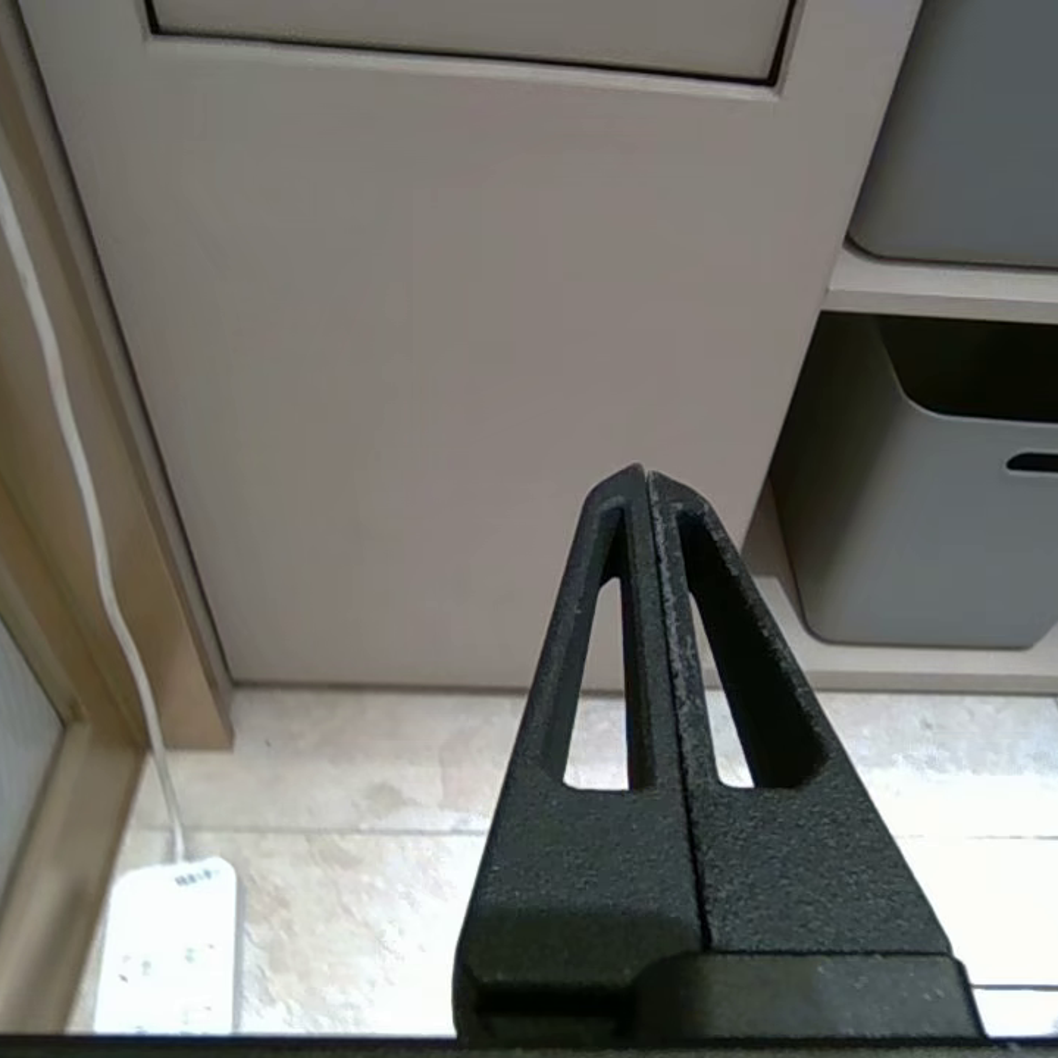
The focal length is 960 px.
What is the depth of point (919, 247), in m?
0.573
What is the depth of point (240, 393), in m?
0.592
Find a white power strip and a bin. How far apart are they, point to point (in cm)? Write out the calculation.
White power strip: at (168, 960), depth ≈ 69.3 cm
Bin: at (991, 443), depth ≈ 67.9 cm
Gap in the image plane ≈ 70.0 cm
Depth gap = 69.3 - 67.9 = 1.4 cm
Distance = √(gap in the image plane² + depth gap²) = √(70.0² + 1.4²) = 70.0 cm
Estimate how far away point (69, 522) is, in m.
0.598
